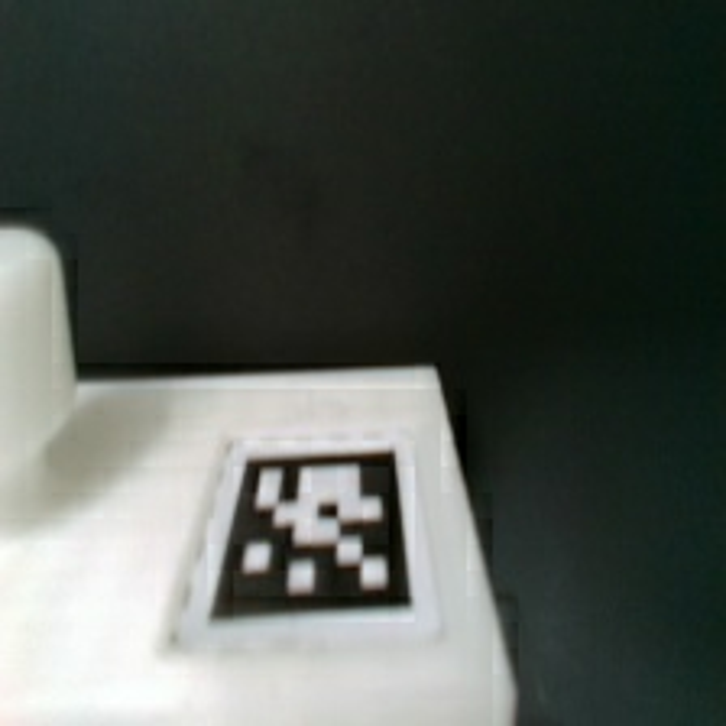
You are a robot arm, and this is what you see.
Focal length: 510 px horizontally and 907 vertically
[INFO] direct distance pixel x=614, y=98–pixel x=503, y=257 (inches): 0.9
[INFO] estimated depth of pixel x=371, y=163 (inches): 3.4
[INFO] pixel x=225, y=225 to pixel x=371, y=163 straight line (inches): 1.0
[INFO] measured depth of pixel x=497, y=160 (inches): 3.4
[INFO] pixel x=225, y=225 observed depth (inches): 3.4
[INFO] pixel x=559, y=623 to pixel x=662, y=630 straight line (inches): 0.8
